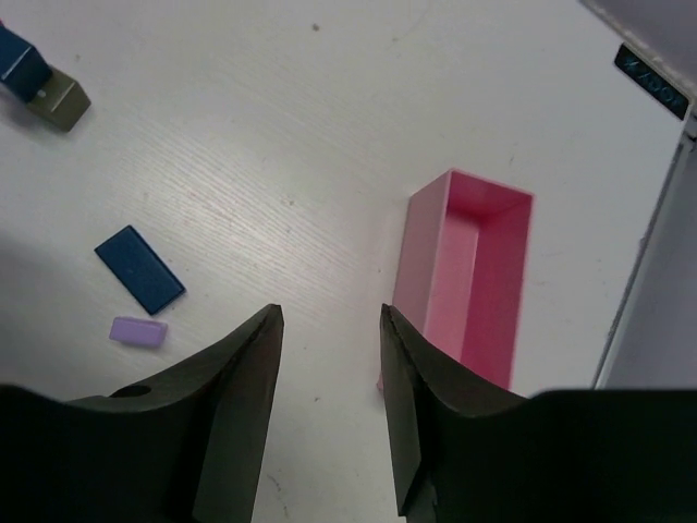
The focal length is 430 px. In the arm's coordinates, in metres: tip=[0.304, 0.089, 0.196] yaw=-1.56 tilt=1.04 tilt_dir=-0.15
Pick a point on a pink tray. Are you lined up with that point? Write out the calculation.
Pink tray: at (459, 288)
Going straight down, the gripper lands at: (275, 319)
Offset right in the image ~ 0.157 m
Offset up in the image ~ 0.029 m
Image right, in the arm's axes = (cos(yaw), sin(yaw)) = (cos(-1.56), sin(-1.56)) = (0.011, -1.000)
Image up, in the arm's axes = (-sin(yaw), cos(yaw)) = (1.000, 0.011)
Move = offset right * image right + offset up * image up = 0.157 * (0.011, -1.000) + 0.029 * (1.000, 0.011) = (0.031, -0.157) m
Goal = tip + move = (0.304, 0.089) + (0.031, -0.157) = (0.335, -0.068) m
Length of the move = sqrt(0.031**2 + (-0.157)**2) = 0.160 m
Lined up (within 0.02 m)? 0.160 >= 0.02, so no
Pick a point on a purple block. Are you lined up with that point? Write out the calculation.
Purple block: at (132, 331)
Going straight down, the gripper lands at: (275, 319)
Offset right in the image ~ -0.096 m
Offset up in the image ~ -0.009 m
Image right, in the arm's axes = (cos(yaw), sin(yaw)) = (cos(-1.56), sin(-1.56)) = (0.011, -1.000)
Image up, in the arm's axes = (-sin(yaw), cos(yaw)) = (1.000, 0.011)
Move = offset right * image right + offset up * image up = -0.096 * (0.011, -1.000) + (-0.009) * (1.000, 0.011) = (-0.010, 0.096) m
Goal = tip + move = (0.304, 0.089) + (-0.010, 0.096) = (0.294, 0.185) m
Length of the move = sqrt((-0.010)**2 + 0.096**2) = 0.097 m
Lined up (within 0.02 m)? 0.097 >= 0.02, so no
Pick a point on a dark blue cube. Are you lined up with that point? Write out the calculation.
Dark blue cube: at (126, 255)
Going straight down, the gripper lands at: (275, 319)
Offset right in the image ~ -0.106 m
Offset up in the image ~ 0.043 m
Image right, in the arm's axes = (cos(yaw), sin(yaw)) = (cos(-1.56), sin(-1.56)) = (0.011, -1.000)
Image up, in the arm's axes = (-sin(yaw), cos(yaw)) = (1.000, 0.011)
Move = offset right * image right + offset up * image up = -0.106 * (0.011, -1.000) + 0.043 * (1.000, 0.011) = (0.042, 0.106) m
Goal = tip + move = (0.304, 0.089) + (0.042, 0.106) = (0.346, 0.195) m
Length of the move = sqrt(0.042**2 + 0.106**2) = 0.114 m
Lined up (within 0.02 m)? 0.114 >= 0.02, so no
